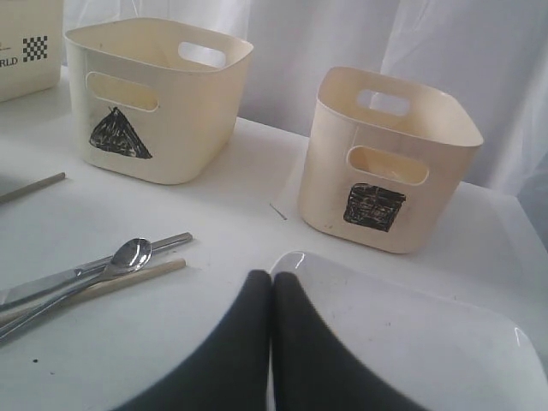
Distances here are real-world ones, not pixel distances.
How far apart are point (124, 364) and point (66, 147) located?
36.1cm

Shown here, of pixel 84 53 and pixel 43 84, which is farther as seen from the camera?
pixel 43 84

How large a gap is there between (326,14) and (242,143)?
24.9cm

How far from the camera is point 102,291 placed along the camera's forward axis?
14.16 inches

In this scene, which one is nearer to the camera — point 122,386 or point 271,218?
point 122,386

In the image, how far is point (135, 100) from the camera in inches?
19.10

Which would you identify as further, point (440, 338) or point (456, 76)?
point (456, 76)

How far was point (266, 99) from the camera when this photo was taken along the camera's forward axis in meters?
0.790

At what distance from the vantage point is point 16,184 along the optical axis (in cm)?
47.7

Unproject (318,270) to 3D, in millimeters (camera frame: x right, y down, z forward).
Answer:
(47, 86, 436)

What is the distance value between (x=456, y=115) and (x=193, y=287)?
1.183 ft

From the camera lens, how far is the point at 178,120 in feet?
1.543

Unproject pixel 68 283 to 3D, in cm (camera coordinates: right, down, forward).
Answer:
(-17.2, 8.1, 35.7)

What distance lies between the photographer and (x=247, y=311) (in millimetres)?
91

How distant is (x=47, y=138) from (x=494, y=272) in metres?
0.597

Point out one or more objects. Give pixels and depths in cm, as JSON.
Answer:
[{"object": "square bin", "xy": [385, 163], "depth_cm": 44.7}, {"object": "triangle bin", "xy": [155, 106], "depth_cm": 47.6}, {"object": "white plate", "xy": [411, 343], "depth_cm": 37.3}]

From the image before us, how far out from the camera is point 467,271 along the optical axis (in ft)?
1.597

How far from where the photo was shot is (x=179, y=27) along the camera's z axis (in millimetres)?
641
